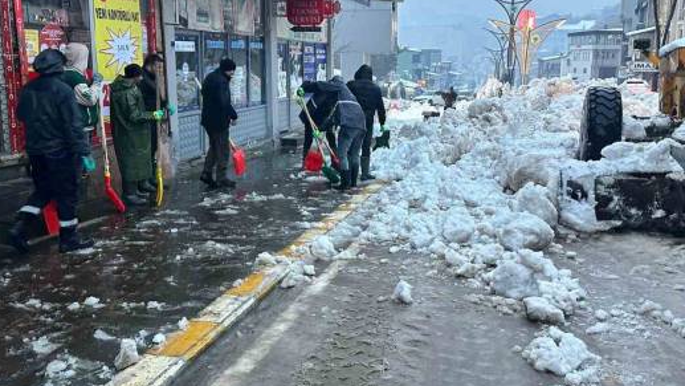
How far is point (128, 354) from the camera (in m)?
3.740
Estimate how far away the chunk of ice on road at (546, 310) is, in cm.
445.3
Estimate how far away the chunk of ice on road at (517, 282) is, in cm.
497.3
